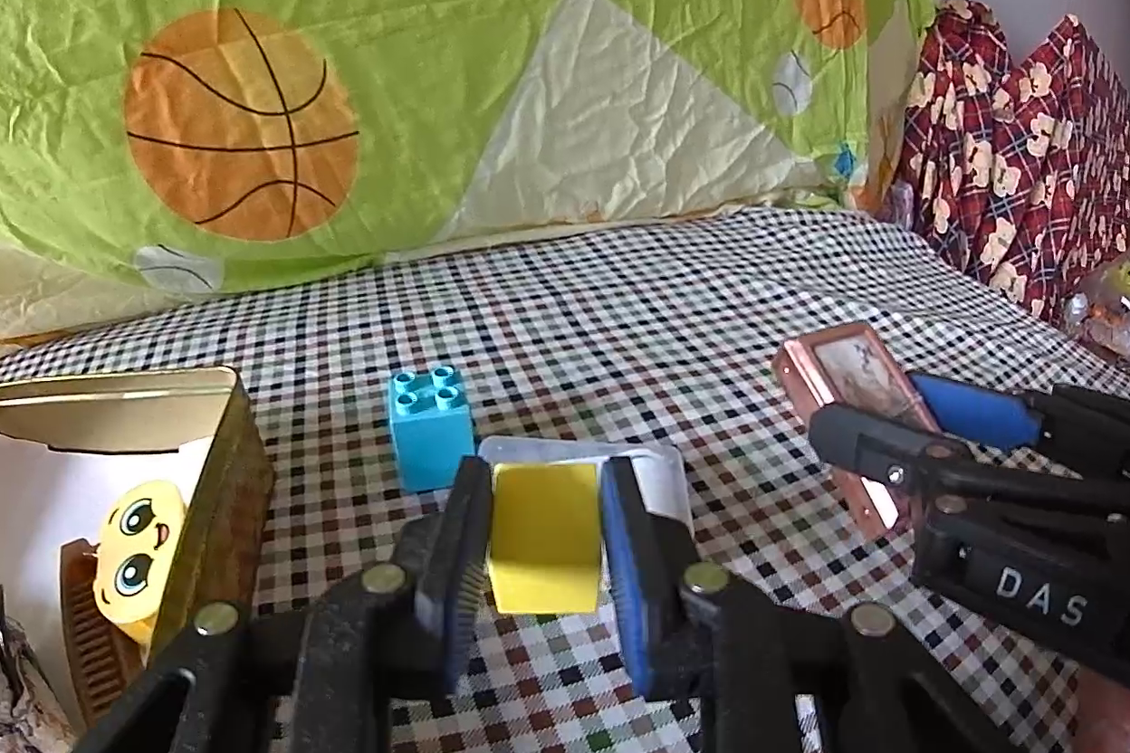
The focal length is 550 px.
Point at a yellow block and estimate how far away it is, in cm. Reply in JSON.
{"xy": [544, 544], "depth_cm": 11.9}
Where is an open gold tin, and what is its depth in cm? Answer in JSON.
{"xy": [234, 440], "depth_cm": 17.8}
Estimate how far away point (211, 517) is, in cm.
14.5
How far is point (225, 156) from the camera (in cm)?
29.1
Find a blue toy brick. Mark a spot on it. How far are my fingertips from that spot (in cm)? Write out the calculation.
Where the fingertips would meet: at (542, 477), depth: about 13.1 cm
Blue toy brick: at (429, 431), depth: about 20.4 cm
Ahead = object depth - fingertip depth = 20.4 - 13.1 = 7.3 cm
Right of the fingertips: about -4.3 cm
Down from the fingertips: about 0.2 cm
Total distance = sqrt(ahead^2 + right^2 + down^2) = sqrt(7.3^2 + (-4.3)^2 + 0.2^2) = 8.5 cm
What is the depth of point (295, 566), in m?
0.179
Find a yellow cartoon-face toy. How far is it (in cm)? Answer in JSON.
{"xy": [139, 553], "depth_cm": 13.0}
